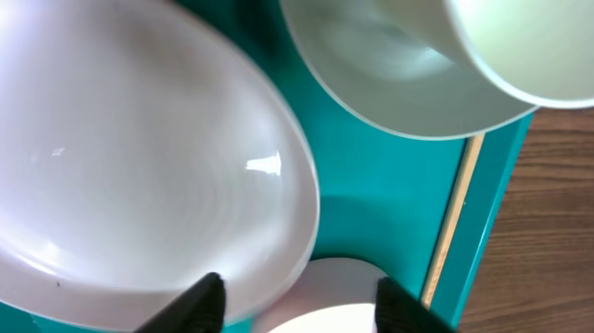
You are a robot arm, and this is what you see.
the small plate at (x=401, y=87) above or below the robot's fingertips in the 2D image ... above
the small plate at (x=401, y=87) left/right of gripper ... right
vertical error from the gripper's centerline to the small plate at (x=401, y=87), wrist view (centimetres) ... up 5
